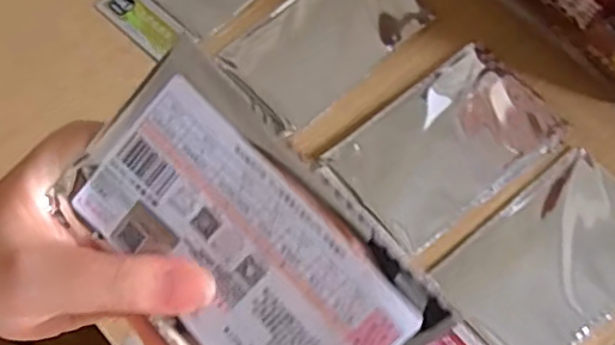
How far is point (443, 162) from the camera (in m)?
0.387
